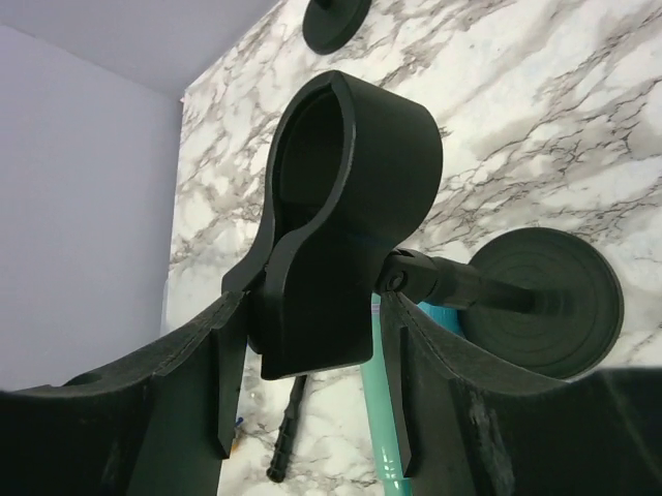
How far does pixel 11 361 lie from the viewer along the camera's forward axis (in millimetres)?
574

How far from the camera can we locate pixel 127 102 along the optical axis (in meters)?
0.783

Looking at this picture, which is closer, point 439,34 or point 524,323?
point 524,323

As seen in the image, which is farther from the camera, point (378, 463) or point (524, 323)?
point (378, 463)

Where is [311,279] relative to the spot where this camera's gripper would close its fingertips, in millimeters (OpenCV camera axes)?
(-1, -10, -15)

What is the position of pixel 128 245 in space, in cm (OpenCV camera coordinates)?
(-37.0, -0.9, 72.8)

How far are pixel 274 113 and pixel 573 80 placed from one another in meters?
0.346

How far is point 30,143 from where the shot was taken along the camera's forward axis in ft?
2.126

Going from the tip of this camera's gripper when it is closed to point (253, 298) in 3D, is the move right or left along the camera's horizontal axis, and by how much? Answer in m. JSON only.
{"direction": "left", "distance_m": 0.022}

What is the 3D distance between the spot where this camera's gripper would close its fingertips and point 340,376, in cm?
25.7

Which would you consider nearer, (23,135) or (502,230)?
(502,230)

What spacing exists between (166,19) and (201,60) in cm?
10.1

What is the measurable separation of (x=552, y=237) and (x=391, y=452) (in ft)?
0.647

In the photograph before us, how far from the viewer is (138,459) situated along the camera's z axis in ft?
0.210

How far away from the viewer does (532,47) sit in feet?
1.016

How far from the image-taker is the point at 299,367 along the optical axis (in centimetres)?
13.5

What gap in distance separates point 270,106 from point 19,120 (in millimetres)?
437

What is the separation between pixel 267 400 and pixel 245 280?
0.340 metres

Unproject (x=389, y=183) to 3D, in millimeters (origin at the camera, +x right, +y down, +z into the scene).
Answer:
(17, -21, 127)

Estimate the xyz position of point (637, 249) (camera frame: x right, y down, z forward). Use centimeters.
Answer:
(18.7, 0.0, 24.6)

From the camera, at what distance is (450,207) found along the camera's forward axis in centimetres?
33.6

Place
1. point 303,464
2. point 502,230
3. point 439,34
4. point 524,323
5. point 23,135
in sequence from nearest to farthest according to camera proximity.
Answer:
point 524,323 < point 502,230 < point 439,34 < point 303,464 < point 23,135

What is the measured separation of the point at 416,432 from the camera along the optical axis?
0.103 m

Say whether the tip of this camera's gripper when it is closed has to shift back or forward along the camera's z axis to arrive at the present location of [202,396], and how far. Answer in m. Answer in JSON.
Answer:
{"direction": "back", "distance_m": 0.054}

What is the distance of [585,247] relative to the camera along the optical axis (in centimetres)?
26.2

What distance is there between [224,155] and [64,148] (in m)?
0.318

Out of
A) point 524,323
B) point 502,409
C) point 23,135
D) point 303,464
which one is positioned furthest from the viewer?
point 23,135
